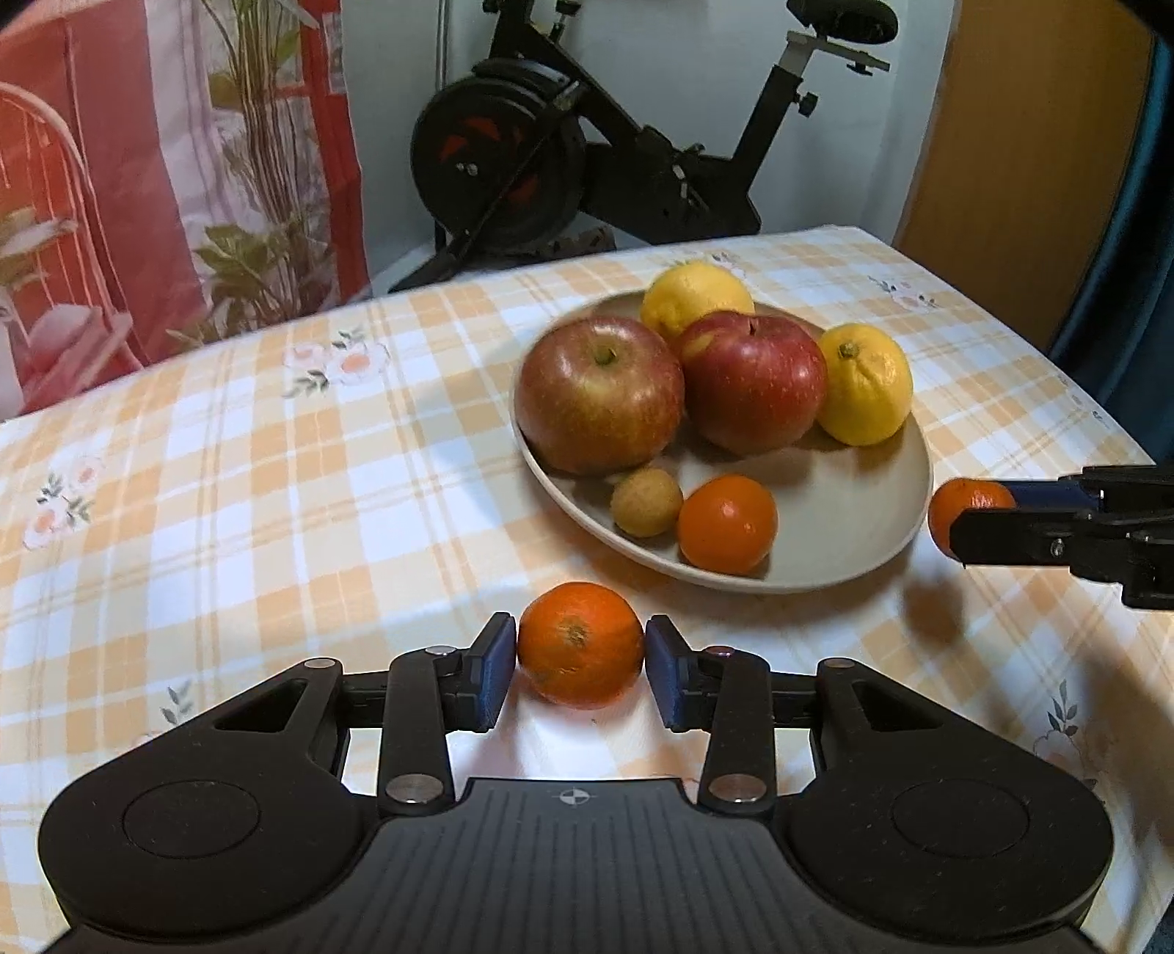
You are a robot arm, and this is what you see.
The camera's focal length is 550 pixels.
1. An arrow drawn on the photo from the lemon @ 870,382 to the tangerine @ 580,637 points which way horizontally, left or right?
Left.
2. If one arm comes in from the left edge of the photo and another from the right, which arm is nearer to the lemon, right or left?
Right.
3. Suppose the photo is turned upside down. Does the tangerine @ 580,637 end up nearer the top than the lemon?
Yes.
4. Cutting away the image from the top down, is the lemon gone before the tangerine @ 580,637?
Yes.
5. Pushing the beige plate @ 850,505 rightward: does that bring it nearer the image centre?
No.
